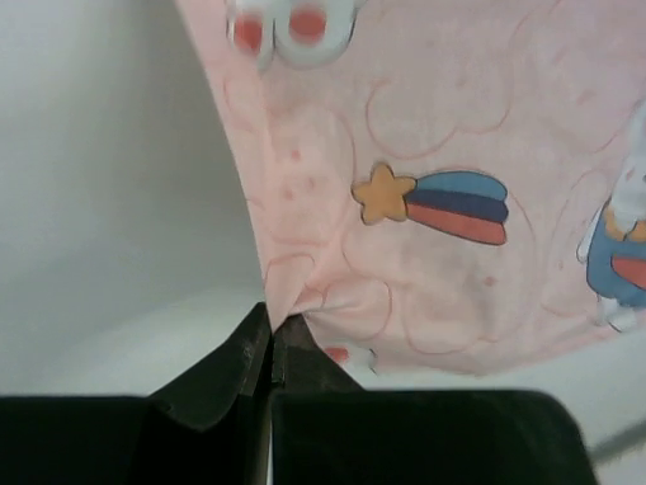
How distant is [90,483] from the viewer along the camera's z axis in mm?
30

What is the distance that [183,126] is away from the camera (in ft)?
0.917

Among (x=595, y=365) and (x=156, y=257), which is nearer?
(x=156, y=257)

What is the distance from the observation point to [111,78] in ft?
0.868

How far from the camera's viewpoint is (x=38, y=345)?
0.986 feet

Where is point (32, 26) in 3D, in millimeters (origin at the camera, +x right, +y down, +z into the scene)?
(-151, -112, 250)

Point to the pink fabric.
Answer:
[457, 175]

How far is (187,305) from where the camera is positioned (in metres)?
0.312

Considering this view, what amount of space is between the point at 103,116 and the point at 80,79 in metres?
0.022

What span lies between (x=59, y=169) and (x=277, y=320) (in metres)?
0.210

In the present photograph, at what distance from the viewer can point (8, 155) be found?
0.870ft

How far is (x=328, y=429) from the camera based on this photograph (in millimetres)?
33

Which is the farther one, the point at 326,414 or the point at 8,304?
the point at 8,304

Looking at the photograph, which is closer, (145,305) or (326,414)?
(326,414)

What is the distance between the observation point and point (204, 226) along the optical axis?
300 millimetres

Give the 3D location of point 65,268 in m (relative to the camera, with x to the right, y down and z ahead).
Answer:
(-0.156, 0.016, 0.290)

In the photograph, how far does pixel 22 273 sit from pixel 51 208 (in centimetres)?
4.5

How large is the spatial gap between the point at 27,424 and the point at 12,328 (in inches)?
12.46
